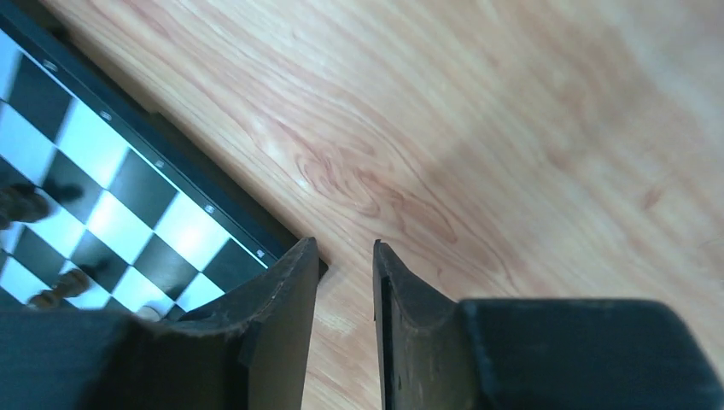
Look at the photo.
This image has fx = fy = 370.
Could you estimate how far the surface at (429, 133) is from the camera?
about 6.0 inches
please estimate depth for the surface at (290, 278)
about 4.1 inches
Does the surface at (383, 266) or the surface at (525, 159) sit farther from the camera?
the surface at (525, 159)
